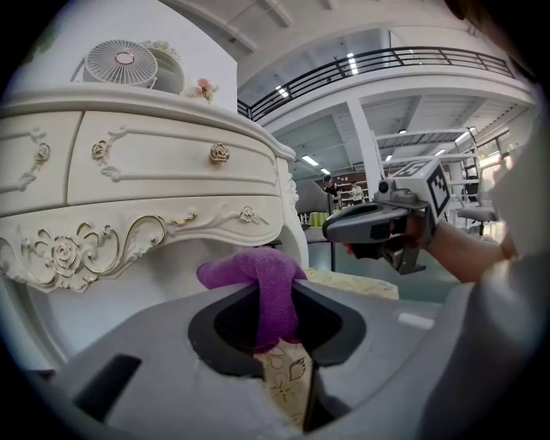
How far away does the point at x=194, y=300 sit from the point where this was shot?
A: 6.6 cm
B: 3.9 cm
A
Compare the point at x=233, y=305 with the cloth located at x=262, y=288: which one is closer to the camera?
A: the cloth located at x=262, y=288
B: the point at x=233, y=305
B
If I'm looking through this camera, how far away is the point at x=206, y=302?
A: 4.5 cm
B: 6.6 cm
B
Let me check the distance from the point at x=302, y=139 to the point at x=281, y=183.
A: 562.9 cm
B: 376.7 cm
C: 168.7 cm
D: 252.1 cm
B
